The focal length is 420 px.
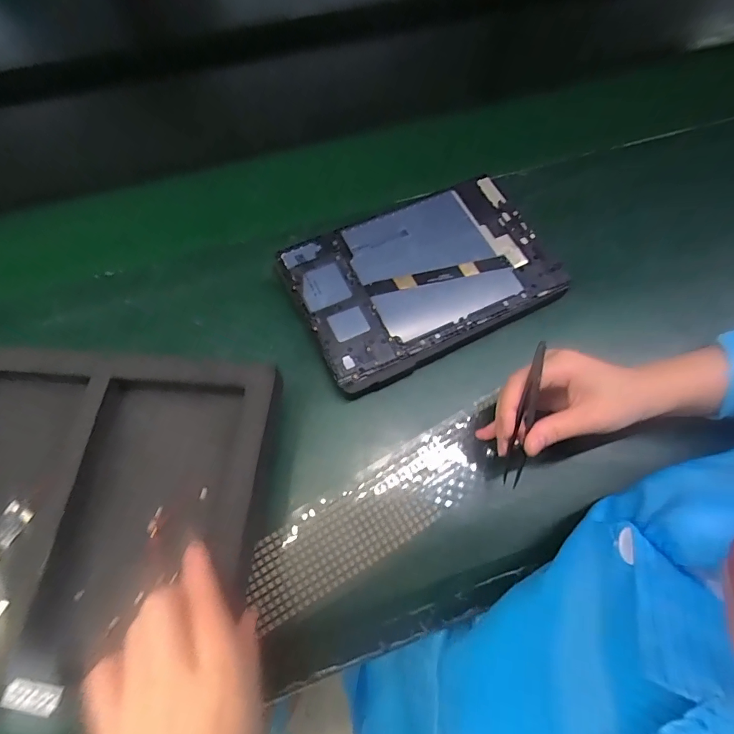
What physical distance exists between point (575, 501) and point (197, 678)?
0.29m

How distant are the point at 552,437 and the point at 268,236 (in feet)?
1.04

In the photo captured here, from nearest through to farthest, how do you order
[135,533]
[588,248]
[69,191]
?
[135,533] < [588,248] < [69,191]

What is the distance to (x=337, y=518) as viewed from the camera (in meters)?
0.33

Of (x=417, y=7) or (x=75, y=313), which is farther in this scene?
(x=417, y=7)

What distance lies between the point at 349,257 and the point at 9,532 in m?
0.33

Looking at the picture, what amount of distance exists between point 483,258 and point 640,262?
293 mm

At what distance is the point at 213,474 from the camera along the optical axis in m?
0.28

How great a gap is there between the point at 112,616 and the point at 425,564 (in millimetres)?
210

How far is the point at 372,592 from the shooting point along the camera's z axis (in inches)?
12.26

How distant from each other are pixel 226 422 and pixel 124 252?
244 millimetres

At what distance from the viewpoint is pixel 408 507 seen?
33.3 centimetres

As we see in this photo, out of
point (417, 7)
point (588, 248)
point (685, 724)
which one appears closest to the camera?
point (685, 724)

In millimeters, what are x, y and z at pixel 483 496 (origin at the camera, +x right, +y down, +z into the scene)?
(95, 105, 339)

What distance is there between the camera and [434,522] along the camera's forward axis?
0.33 meters

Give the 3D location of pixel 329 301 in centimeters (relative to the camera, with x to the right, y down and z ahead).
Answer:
(-3.4, -5.9, 37.7)

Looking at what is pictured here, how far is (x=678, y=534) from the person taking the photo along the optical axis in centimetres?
21.6

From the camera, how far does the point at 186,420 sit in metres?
0.30

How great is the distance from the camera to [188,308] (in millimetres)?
400

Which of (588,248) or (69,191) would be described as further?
(69,191)

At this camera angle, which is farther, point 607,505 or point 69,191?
point 69,191

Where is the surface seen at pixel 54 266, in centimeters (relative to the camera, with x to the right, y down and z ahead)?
(-31.3, -10.1, 41.7)

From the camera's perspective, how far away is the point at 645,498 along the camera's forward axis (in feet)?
0.89
